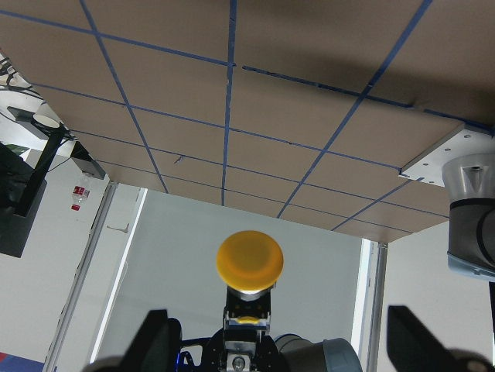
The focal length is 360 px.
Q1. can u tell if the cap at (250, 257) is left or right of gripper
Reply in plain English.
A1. Relative to my fingers, the cap at (250, 257) is on my left.

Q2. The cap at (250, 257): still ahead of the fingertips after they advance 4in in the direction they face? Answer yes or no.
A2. No.

